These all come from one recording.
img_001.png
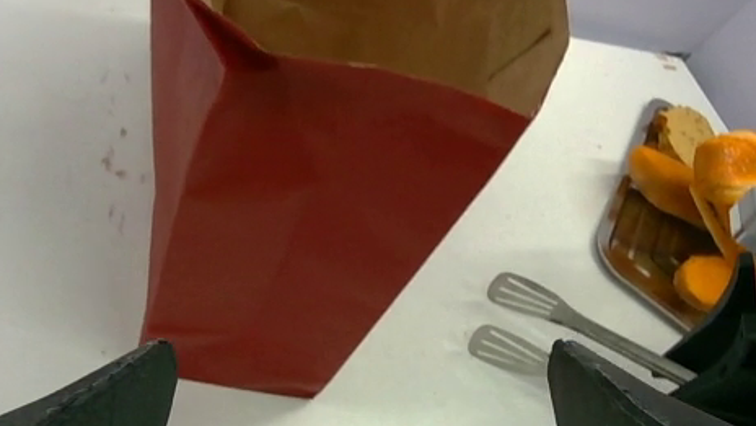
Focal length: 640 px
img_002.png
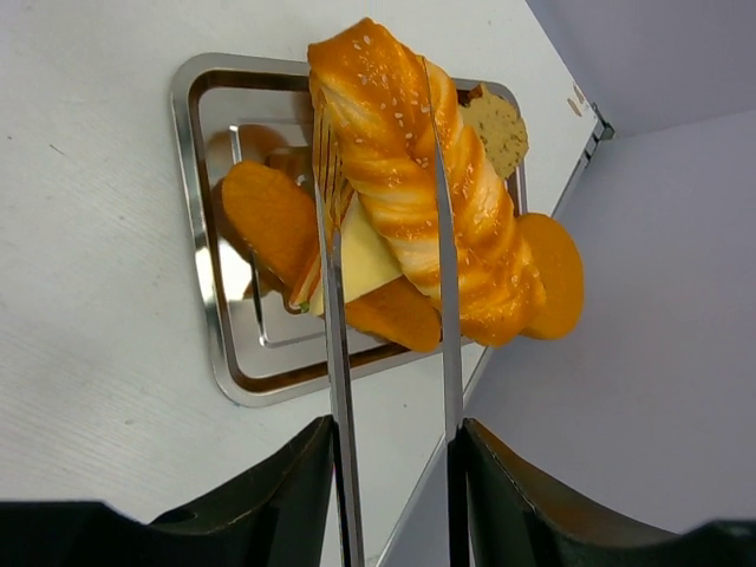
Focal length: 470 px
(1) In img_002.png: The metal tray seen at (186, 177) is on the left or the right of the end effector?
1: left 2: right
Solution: 1: left
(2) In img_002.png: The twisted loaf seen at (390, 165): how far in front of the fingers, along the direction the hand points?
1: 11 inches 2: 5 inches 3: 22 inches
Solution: 2: 5 inches
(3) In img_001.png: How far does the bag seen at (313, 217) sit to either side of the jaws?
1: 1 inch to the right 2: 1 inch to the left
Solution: 2: 1 inch to the left
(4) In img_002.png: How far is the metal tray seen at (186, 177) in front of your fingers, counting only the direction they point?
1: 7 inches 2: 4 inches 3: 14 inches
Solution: 1: 7 inches
